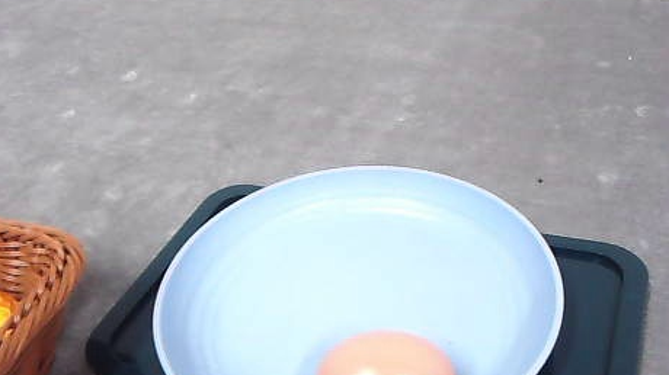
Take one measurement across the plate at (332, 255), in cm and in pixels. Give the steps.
Actual size ≈ 19.5 cm
Edge pixels: (154, 312), (561, 307)
Size in pixels = √((561 - 154)² + (312 - 307)²) = 407 px
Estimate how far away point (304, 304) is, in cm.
35.3
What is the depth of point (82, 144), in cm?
51.2
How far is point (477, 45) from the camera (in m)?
0.560
